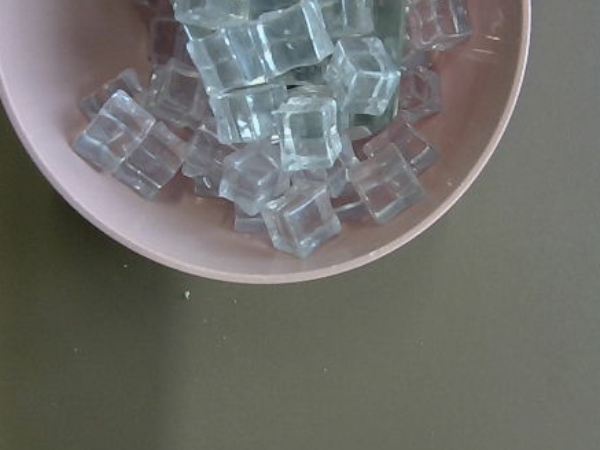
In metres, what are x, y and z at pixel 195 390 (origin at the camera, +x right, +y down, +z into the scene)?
(-0.056, 0.089, 0.350)

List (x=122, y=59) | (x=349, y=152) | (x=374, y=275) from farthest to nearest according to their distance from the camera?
1. (x=374, y=275)
2. (x=122, y=59)
3. (x=349, y=152)

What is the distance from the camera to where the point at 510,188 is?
34.0 cm

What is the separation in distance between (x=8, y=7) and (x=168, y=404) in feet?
0.699

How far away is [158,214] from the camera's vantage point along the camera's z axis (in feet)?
0.909

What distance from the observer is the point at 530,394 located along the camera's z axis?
13.95 inches

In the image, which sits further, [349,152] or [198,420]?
[198,420]

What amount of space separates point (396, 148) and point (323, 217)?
0.042 metres

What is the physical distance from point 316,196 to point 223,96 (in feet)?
0.180

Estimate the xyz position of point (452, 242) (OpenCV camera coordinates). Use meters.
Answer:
(0.083, 0.009, 0.343)

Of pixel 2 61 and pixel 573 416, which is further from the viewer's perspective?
pixel 573 416

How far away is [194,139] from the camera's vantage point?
0.913ft

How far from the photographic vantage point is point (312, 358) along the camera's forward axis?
34.9 centimetres

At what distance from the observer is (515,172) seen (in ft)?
1.111

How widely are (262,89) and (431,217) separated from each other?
0.083 m

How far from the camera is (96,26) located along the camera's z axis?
11.30 inches

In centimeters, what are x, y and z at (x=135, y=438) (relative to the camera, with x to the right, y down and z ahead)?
(-8.8, 11.4, 35.2)

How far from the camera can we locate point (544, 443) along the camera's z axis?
1.175 ft

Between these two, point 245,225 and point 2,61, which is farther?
point 245,225

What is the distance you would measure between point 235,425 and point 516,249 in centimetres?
18.1

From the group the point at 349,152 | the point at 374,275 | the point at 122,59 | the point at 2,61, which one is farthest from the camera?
the point at 374,275

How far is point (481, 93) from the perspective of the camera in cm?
26.2

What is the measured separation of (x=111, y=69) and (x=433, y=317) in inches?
8.22
